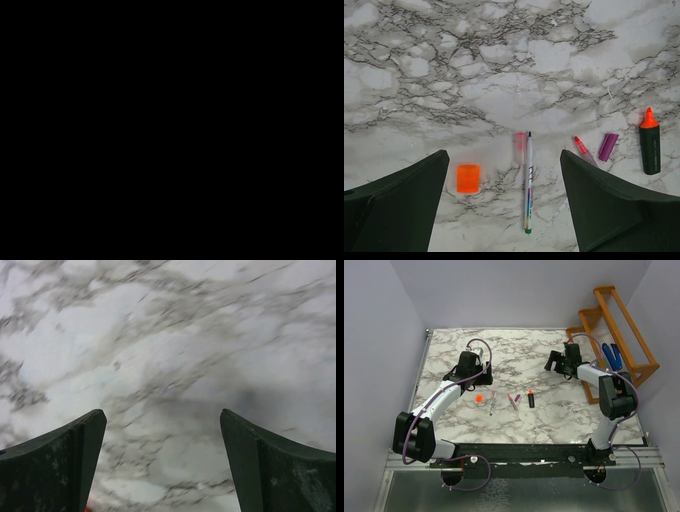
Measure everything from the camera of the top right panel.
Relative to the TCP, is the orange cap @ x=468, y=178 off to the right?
Nope
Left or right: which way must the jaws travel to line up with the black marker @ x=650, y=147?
My answer: right.
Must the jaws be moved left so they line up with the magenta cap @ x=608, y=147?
Nope
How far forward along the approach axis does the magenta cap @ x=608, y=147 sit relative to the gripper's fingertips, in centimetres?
I'd say 8.0 cm.
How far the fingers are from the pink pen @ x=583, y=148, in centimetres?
16.3 cm from the fingertips.
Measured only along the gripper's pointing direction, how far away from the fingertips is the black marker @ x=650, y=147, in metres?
Around 0.085 m forward.
